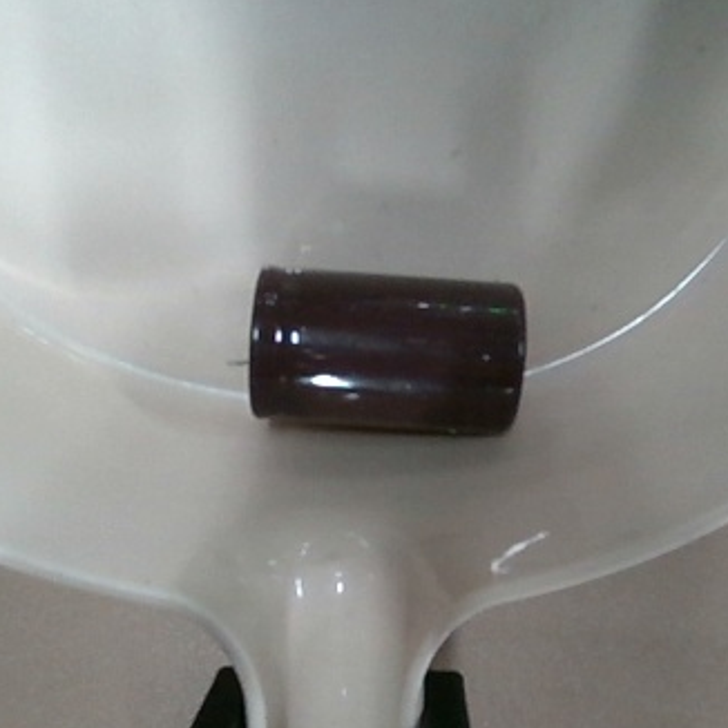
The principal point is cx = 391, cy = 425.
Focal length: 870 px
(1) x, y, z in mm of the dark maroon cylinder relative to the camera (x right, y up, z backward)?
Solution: (0, 14, -160)
